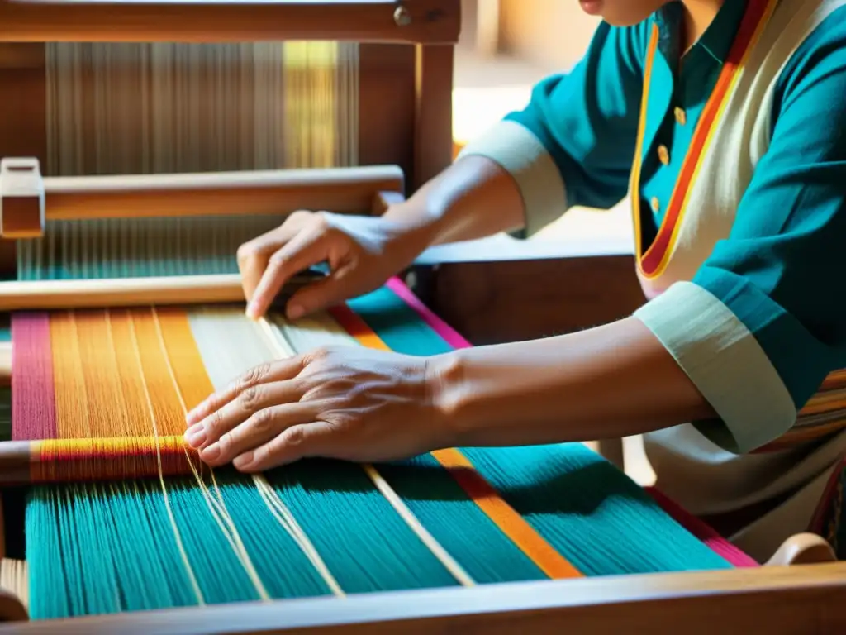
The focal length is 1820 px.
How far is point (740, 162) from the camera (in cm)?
141.1
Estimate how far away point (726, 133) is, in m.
1.429
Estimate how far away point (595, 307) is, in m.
1.782
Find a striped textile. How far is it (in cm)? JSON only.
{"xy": [307, 494], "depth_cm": 124.8}
